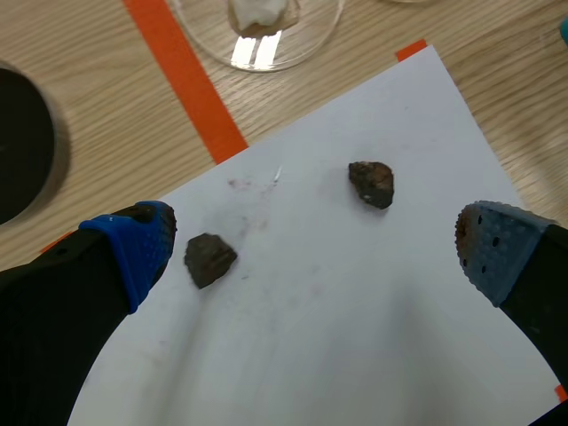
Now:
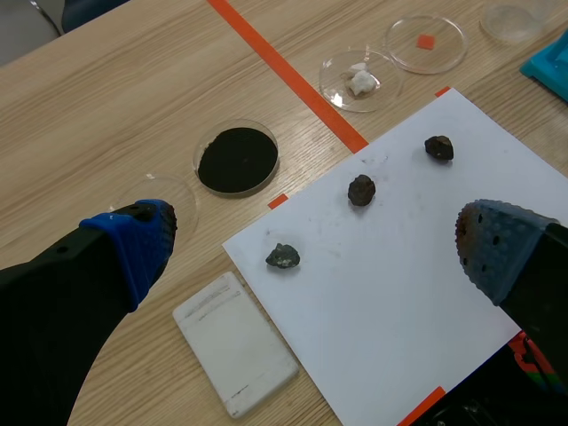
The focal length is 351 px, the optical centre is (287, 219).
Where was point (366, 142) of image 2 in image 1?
[243, 142]
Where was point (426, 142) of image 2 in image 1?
[351, 167]
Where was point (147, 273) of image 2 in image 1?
on the gripper
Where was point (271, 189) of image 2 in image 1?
[47, 219]
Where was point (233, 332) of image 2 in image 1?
out of view
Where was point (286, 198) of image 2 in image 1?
hidden
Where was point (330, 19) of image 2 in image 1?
out of view
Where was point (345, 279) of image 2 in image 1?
[161, 407]
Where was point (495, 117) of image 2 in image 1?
[487, 125]
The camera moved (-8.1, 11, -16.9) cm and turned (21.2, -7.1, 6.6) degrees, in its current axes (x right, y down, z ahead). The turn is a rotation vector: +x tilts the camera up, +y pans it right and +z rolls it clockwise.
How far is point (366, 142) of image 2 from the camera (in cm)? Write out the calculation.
In image 1: (243, 142)
Lens distortion: small
Corrected for the turn = (243, 142) rotated by (-21.2, 7.1, -6.6) degrees = (286, 276)
Shift in y = 276 - 142 = 134 px
Pixels from centre = 276 - 219 = 57 px
Depth = (focal length * move down - pixels from centre * move ahead) / shift = (351 * 11 - 57 * (-16.9)) / 134 = (3861 - (-963.3)) / 134 = 4824.3 / 134 = 36.0 cm
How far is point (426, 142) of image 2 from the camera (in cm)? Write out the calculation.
In image 1: (351, 167)
Lens distortion: small
Corrected for the turn = (351, 167) rotated by (-21.2, 7.1, -6.6) degrees = (400, 289)
Shift in y = 289 - 142 = 147 px
Pixels from centre = 289 - 219 = 70 px
Depth = (focal length * move down - pixels from centre * move ahead) / shift = (351 * 11 - 70 * (-16.9)) / 147 = (3861 - (-1183)) / 147 = 5044 / 147 = 34.3 cm
